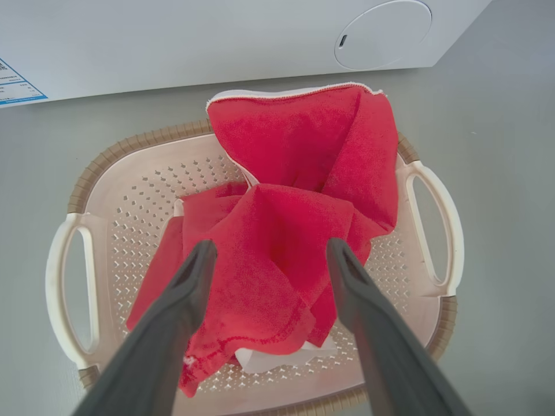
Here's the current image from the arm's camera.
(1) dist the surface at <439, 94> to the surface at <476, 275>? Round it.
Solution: It comes to 10 inches.
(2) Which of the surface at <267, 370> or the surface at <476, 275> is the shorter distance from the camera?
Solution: Should be the surface at <267, 370>.
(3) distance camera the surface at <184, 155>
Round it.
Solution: It's 9 inches away.
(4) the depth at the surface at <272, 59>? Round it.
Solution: It's roughly 13 inches from the lens.
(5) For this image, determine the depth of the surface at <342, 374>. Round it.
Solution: It's about 9 inches away.
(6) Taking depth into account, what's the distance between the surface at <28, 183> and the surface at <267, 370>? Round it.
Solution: ~14 inches
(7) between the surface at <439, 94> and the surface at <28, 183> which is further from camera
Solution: I think the surface at <439, 94>.
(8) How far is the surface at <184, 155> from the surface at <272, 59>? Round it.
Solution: I get 7 inches.
